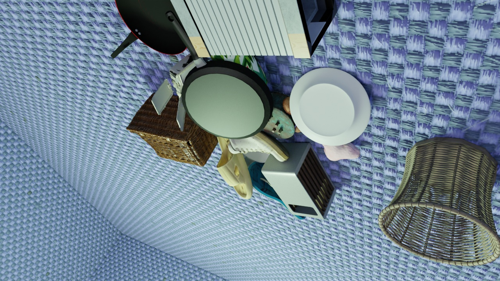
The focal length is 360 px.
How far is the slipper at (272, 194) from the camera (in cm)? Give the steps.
Edges: (254, 161), (299, 219)
True span parallel to the image plane ≈ 24.0 cm
Apparent span = √((299 − 254)² + (219 − 161)²) = 73 px
Distance from the camera = focal length × true span ÷ apparent span = 360 × 24.0 ÷ 73 = 118.4 cm
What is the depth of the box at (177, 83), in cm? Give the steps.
Edges: (201, 58), (179, 127)
True span parallel to the image plane ≈ 19.2 cm
Apparent span = √((201 − 179)² + (127 − 58)²) = 72 px
Distance from the camera = focal length × true span ÷ apparent span = 360 × 19.2 ÷ 72 = 96.0 cm
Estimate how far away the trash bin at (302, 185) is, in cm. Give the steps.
Edges: (283, 144), (328, 210)
True span parallel to the image plane ≈ 24.3 cm
Apparent span = √((328 − 283)² + (210 − 144)²) = 80 px
Distance from the camera = focal length × true span ÷ apparent span = 360 × 24.3 ÷ 80 = 109.3 cm
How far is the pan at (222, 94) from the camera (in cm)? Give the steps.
Edges: (181, 100), (273, 100)
True span parallel to the image plane ≈ 21.1 cm
Apparent span = 273 − 181 = 92 px
Distance from the camera = focal length × true span ÷ apparent span = 360 × 21.1 ÷ 92 = 82.6 cm
